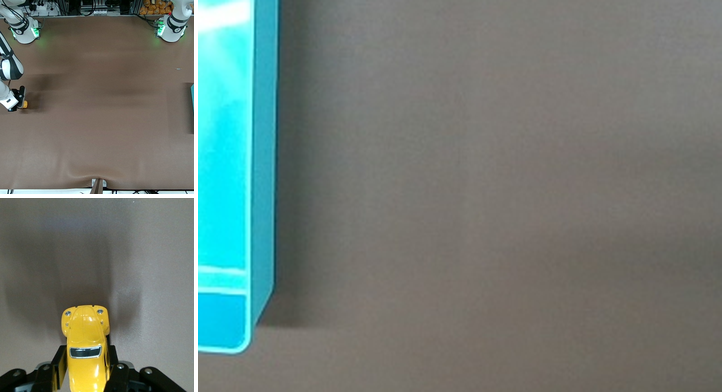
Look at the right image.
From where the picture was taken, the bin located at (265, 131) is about 55.4 cm away.
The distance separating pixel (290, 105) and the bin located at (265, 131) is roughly 4.0 cm.
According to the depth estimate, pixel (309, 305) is 61.6 cm from the camera.
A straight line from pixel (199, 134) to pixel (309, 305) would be 17.7 cm long.
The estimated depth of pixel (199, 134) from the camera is 58.9 cm.
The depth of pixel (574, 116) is 58.5 cm.
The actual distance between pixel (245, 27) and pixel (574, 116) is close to 28.4 cm.
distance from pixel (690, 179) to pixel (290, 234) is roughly 34.3 cm
